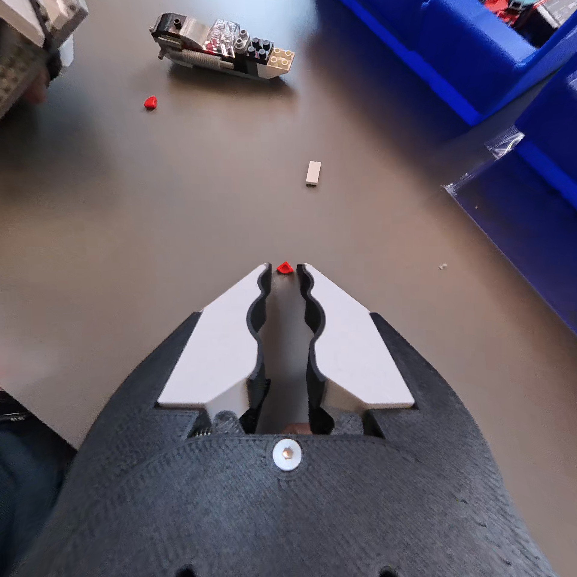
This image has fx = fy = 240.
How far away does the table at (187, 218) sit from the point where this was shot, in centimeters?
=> around 17 cm
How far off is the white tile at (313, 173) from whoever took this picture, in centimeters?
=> around 16 cm
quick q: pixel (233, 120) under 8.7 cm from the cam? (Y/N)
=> N
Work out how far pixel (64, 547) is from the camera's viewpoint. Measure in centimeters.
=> around 4 cm
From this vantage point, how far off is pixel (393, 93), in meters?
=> around 0.17 m
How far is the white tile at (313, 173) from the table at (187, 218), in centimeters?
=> around 9 cm
